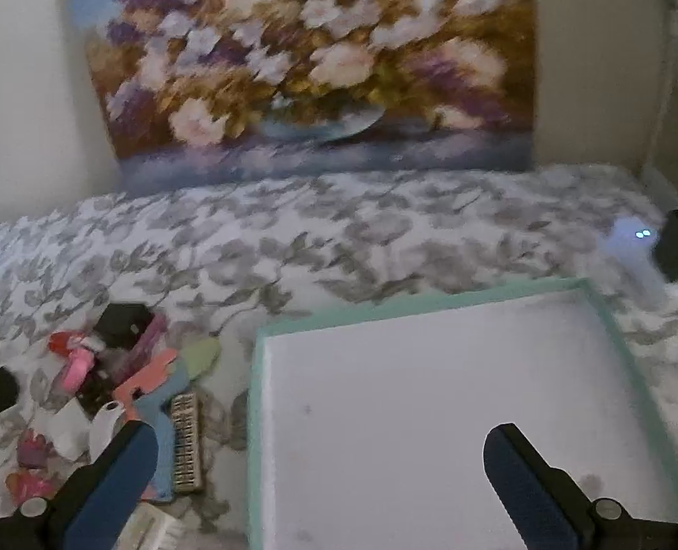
Work out how far the point at (101, 224) is from the camera's viewpoint. Reply in plain English.

The depth is 51.0 centimeters.

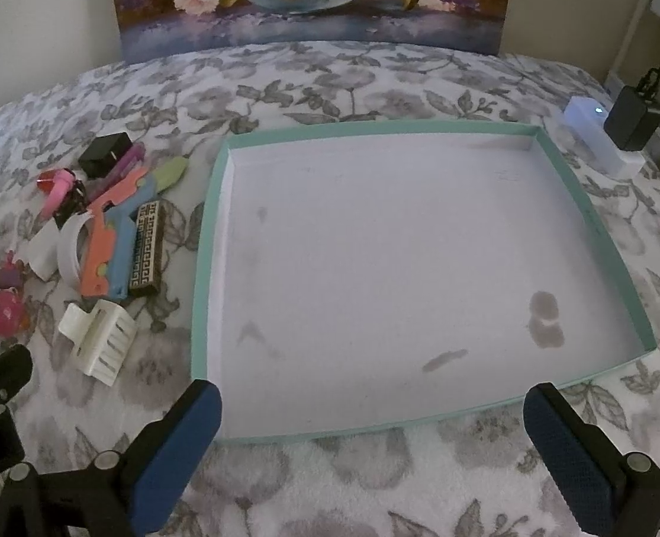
Work out how far the point at (269, 127) is from the camera's viewpoint. Reply in plain English.

The depth is 32.9 centimeters.

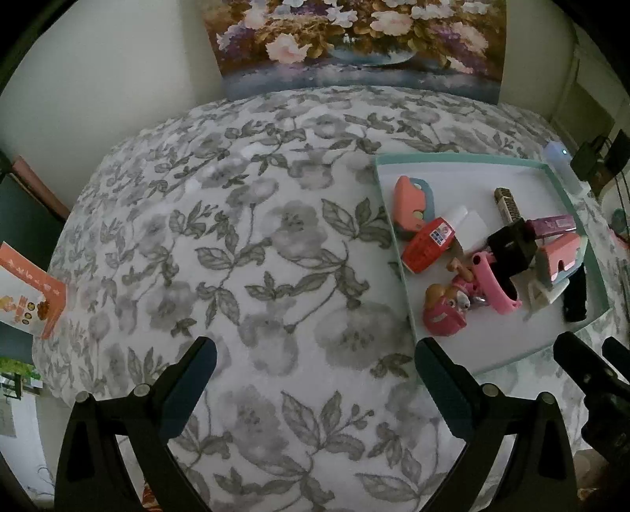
Work out how far the point at (131, 123) is from the camera's viewpoint. Reply in plain English.

The depth is 47.2 centimeters.

